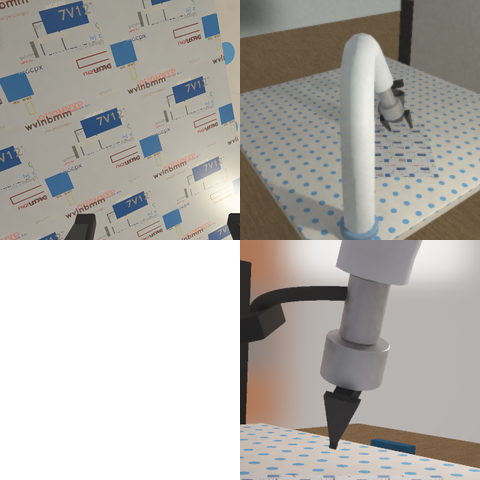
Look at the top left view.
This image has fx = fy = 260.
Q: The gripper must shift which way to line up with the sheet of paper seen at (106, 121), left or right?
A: left
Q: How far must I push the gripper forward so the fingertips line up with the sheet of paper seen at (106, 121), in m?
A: around 0.069 metres
